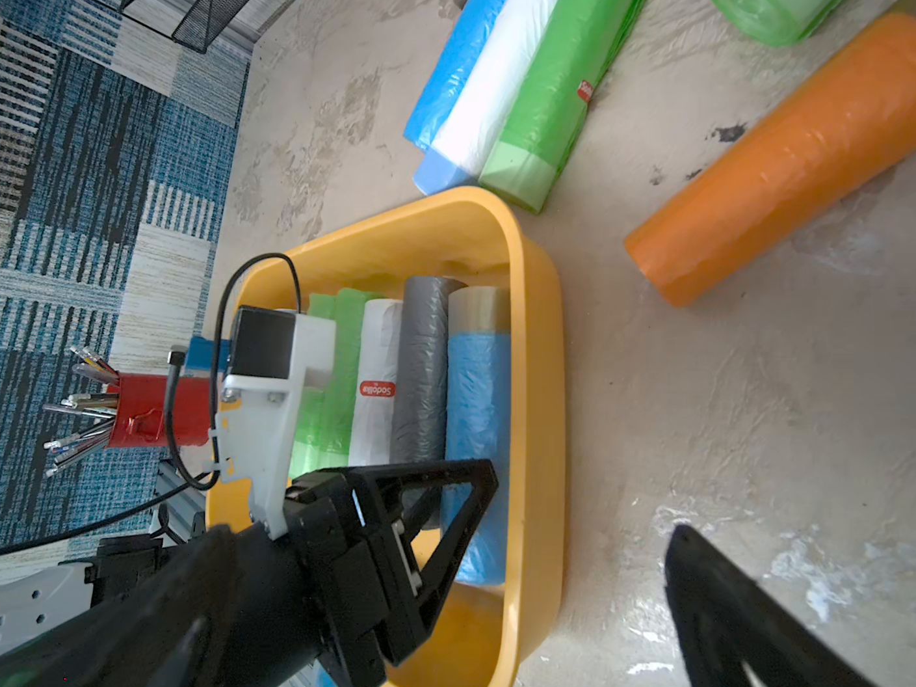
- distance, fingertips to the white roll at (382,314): 9.3 in
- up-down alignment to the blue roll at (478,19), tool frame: up: 4.6 in
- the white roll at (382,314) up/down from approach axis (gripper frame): down: 2.5 in
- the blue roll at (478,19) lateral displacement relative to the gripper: right: 0.7 in
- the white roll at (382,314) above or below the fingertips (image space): above
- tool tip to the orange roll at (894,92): 8.1 in
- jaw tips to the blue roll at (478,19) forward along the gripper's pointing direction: 12.1 in
